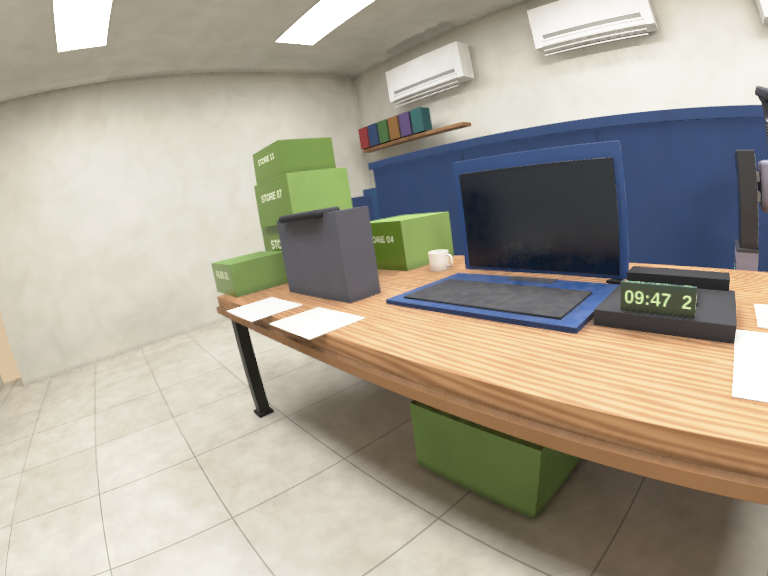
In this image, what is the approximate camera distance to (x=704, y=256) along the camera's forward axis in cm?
171.1

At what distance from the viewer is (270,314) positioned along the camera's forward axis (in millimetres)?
1502

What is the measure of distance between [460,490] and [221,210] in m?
4.235

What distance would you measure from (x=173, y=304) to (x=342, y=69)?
4.026m

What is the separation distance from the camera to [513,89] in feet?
12.212

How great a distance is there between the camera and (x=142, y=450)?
1.851 meters

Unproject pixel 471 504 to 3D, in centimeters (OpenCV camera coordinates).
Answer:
(33.4, 82.7, 129.8)

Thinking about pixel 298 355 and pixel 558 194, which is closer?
pixel 558 194

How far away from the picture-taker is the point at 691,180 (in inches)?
65.60

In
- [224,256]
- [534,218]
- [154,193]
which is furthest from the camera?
[224,256]

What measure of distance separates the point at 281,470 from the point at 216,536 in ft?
1.588

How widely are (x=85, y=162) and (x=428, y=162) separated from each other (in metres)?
3.727

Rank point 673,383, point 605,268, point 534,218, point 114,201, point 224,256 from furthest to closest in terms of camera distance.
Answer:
point 224,256 → point 114,201 → point 534,218 → point 605,268 → point 673,383

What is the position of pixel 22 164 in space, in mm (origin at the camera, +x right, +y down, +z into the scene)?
(-3937, -1345, 2763)

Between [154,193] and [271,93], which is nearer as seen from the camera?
[154,193]

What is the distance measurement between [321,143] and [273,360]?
1.809 m

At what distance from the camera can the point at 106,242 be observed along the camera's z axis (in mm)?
3560

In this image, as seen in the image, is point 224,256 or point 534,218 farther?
point 224,256

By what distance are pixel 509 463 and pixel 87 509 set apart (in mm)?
1964

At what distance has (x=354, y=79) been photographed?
5.546 metres

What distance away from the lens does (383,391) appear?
233.3 cm

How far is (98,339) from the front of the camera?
3.556 meters

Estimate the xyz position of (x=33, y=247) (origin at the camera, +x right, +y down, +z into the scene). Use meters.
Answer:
(-3.797, -0.439, 2.976)
